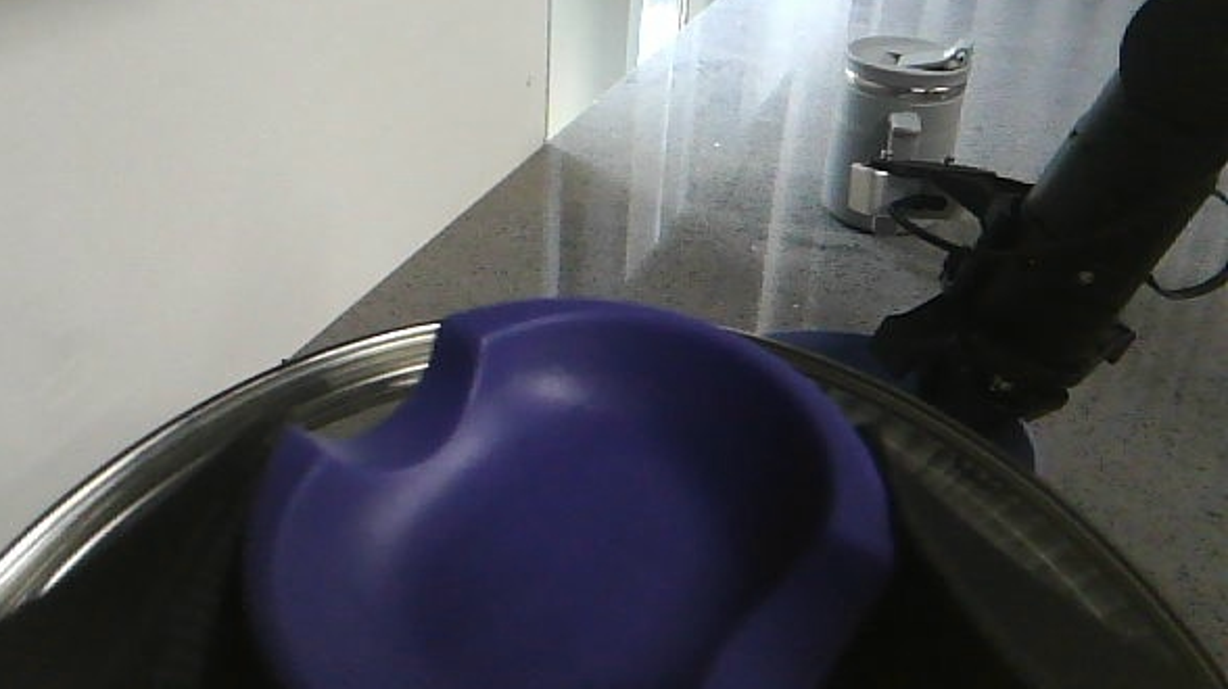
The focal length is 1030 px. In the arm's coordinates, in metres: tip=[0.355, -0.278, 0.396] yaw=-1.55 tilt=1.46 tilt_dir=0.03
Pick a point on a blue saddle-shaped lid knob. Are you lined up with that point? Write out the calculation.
Blue saddle-shaped lid knob: pixel (612, 531)
Where the gripper would land if lowered vertically: (557, 488)
Error right in the picture: about 0.006 m
Error up in the picture: about -0.016 m
Picture right, in the arm's axes = (cos(yaw), sin(yaw)) = (cos(-1.55), sin(-1.55)) = (0.021, -1.000)
Picture up, in the arm's axes = (-sin(yaw), cos(yaw)) = (1.000, 0.021)
Move = error right * picture right + error up * picture up = 0.006 * (0.021, -1.000) + (-0.016) * (1.000, 0.021) = (-0.016, -0.006) m
New position = tip + move = (0.355, -0.278) + (-0.016, -0.006) = (0.339, -0.284) m
Length of the move = sqrt((-0.016)^2 + (-0.006)^2) = 0.017 m
Lined up (within 0.02 m)? 0.017 < 0.02, so yes
